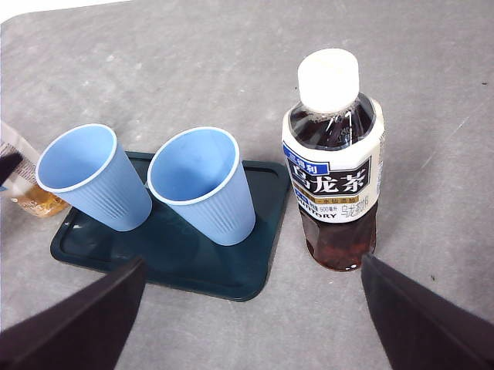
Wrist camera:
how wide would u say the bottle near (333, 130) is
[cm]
5.7 cm
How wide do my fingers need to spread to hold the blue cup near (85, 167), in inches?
3.0 in
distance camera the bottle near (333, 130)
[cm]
19.0 cm
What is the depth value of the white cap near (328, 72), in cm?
17.8 cm
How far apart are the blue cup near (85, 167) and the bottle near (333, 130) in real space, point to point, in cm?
29.4 cm
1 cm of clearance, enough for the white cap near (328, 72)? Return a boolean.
false
